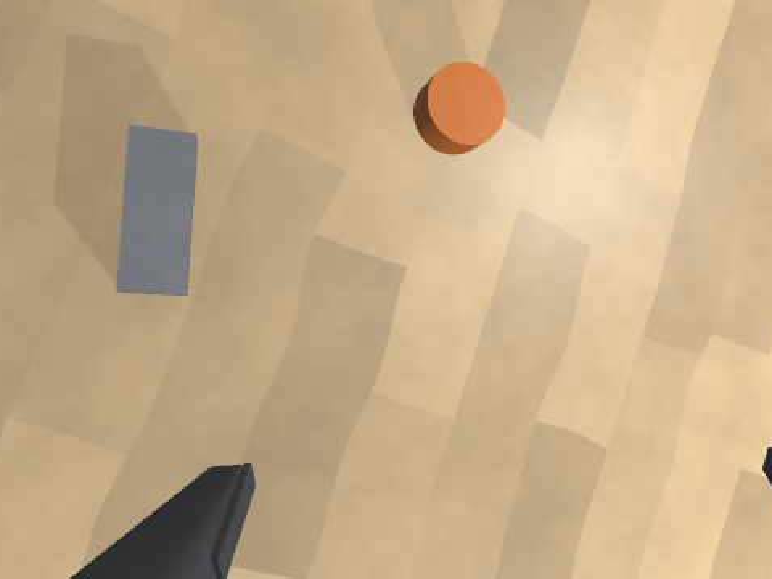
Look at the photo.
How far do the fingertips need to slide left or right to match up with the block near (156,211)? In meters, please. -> Approximately 0.135 meters to the left.
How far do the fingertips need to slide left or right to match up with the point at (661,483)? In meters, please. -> Approximately 0.126 meters to the right.
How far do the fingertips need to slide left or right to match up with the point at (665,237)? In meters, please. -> Approximately 0.133 meters to the right.
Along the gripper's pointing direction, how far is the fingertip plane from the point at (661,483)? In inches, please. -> Around 8.6 inches forward.
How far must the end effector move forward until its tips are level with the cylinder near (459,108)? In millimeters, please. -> The cylinder near (459,108) is 267 millimeters ahead.
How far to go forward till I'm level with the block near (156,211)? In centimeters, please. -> 20.0 centimeters ahead.
